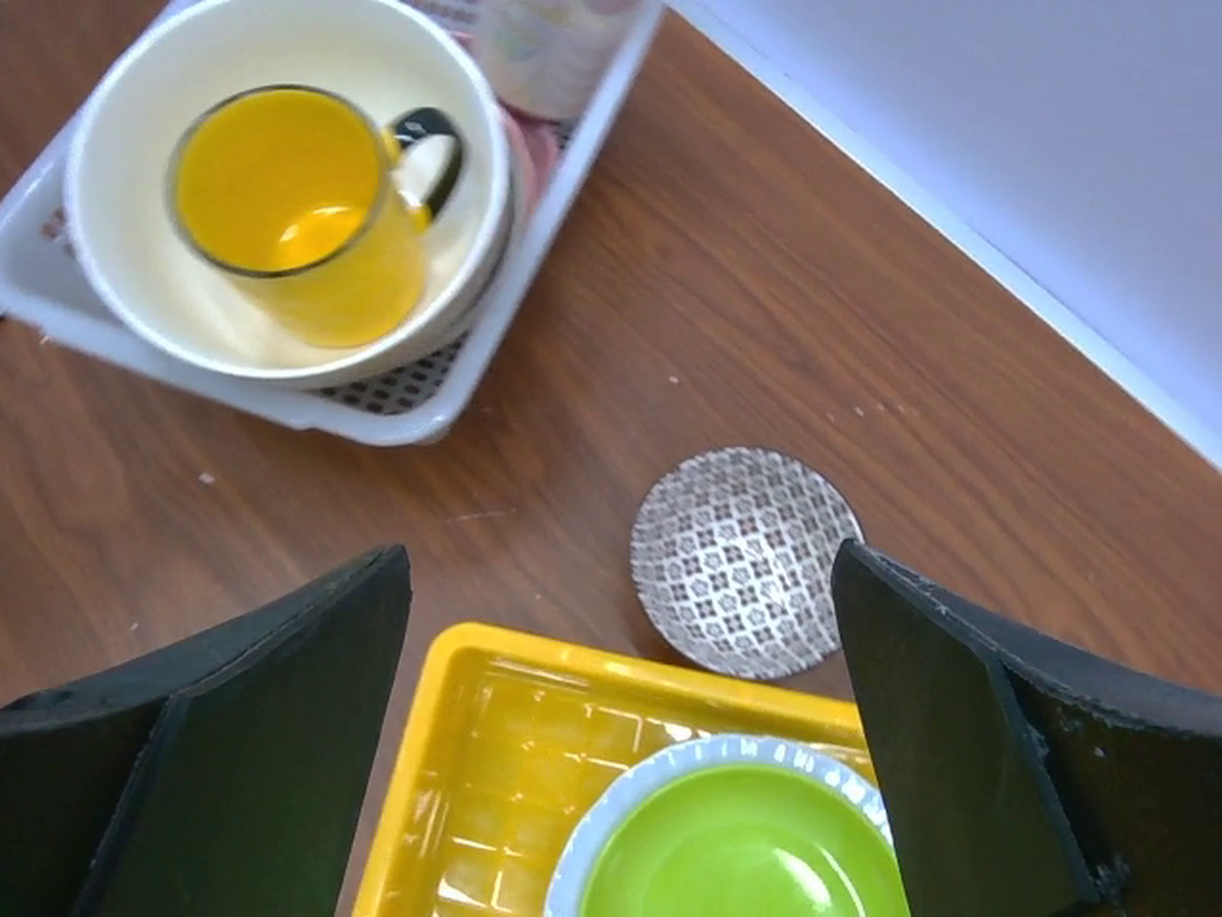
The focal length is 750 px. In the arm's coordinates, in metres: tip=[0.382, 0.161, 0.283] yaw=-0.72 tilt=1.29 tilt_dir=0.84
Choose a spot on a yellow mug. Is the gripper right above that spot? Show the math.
Yellow mug: at (287, 195)
Spot straight below the gripper: (607, 709)
Offset right in the image ≈ -0.157 m
Offset up in the image ≈ 0.220 m
Image right, in the arm's axes = (cos(yaw), sin(yaw)) = (cos(-0.72), sin(-0.72)) = (0.752, -0.659)
Image up, in the arm's axes = (-sin(yaw), cos(yaw)) = (0.659, 0.752)
Move = offset right × image right + offset up × image up = -0.157 × (0.752, -0.659) + 0.220 × (0.659, 0.752) = (0.027, 0.269) m
Target = tip + move = (0.382, 0.161) + (0.027, 0.269) = (0.409, 0.430) m
Distance to move = √(0.027² + 0.269²) = 0.270 m
Lined up (within 0.02 m)? 0.270 ≥ 0.02, so no
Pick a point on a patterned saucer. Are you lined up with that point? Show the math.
Patterned saucer: at (739, 530)
Spot straight below the gripper: (607, 709)
Offset right in the image ≈ 0.066 m
Offset up in the image ≈ 0.083 m
Image right, in the arm's axes = (cos(yaw), sin(yaw)) = (cos(-0.72), sin(-0.72)) = (0.752, -0.659)
Image up, in the arm's axes = (-sin(yaw), cos(yaw)) = (0.659, 0.752)
Move = offset right × image right + offset up × image up = 0.066 × (0.752, -0.659) + 0.083 × (0.659, 0.752) = (0.104, 0.019) m
Target = tip + move = (0.382, 0.161) + (0.104, 0.019) = (0.486, 0.180) m
Distance to move = √(0.104² + 0.019²) = 0.106 m
Lined up (within 0.02 m)? 0.106 ≥ 0.02, so no
